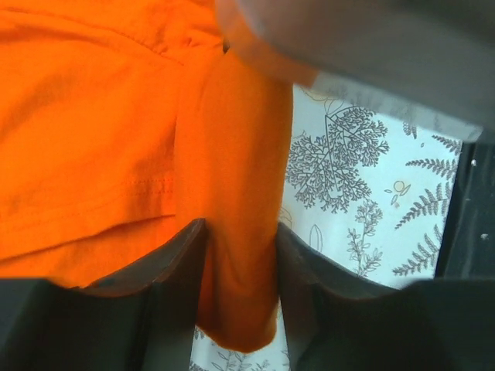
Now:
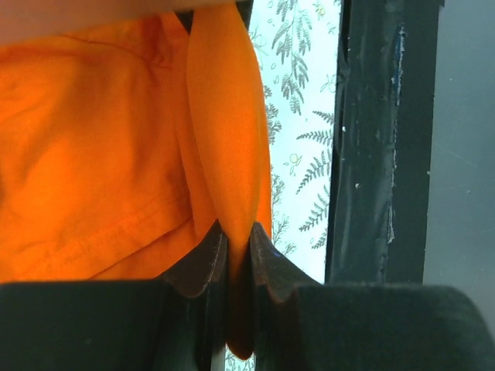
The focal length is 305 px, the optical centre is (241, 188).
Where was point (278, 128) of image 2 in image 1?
[385, 149]
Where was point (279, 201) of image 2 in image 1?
[372, 232]
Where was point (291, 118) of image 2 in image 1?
[403, 140]
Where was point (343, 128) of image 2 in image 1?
[473, 162]
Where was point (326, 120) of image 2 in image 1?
[449, 148]
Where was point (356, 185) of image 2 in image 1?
[484, 235]
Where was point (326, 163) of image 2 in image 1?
[441, 199]
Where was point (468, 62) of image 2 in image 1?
out of view
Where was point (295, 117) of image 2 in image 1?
[408, 140]
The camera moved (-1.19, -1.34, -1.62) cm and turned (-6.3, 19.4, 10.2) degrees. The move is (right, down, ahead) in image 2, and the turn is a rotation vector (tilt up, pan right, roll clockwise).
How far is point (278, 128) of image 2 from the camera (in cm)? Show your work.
In image 1: (385, 149)
Lens distortion: small
With the camera's turn undone = (385, 149) rotated by (6.3, -19.4, -10.2) degrees = (263, 105)
Parallax in y = 105 - 128 = -23 px
Pixels from centre = 105 - 188 = -83 px
Depth = (focal length * move down - pixels from centre * move ahead) / parallax = (305 * (-1.34) - (-83) * (-1.62)) / (-23) = (-408.7 - 134.46) / (-23) = -543.16 / (-23) = 23.6 cm
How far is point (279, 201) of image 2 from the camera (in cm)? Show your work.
In image 1: (372, 232)
Lens distortion: small
With the camera's turn undone = (372, 232) rotated by (6.3, -19.4, -10.2) degrees = (264, 183)
Parallax in y = 183 - 201 = -18 px
Pixels from centre = 183 - 188 = -5 px
Depth = (focal length * move down - pixels from centre * move ahead) / parallax = (305 * (-1.34) - (-5) * (-1.62)) / (-18) = (-408.7 - 8.1) / (-18) = -416.8 / (-18) = 23.2 cm
